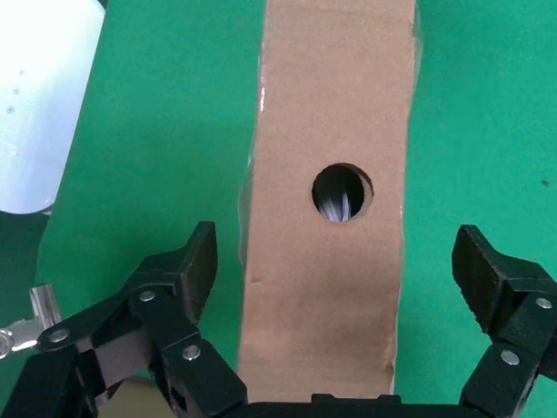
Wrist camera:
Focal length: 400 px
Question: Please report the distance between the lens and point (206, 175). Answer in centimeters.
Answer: 39.2 centimeters

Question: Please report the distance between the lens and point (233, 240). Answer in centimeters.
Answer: 38.1 centimeters

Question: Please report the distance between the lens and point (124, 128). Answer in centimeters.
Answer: 40.7 centimeters

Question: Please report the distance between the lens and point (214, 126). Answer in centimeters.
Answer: 39.7 centimeters

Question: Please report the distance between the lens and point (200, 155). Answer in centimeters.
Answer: 39.5 centimeters

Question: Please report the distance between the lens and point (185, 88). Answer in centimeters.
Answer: 40.4 centimeters

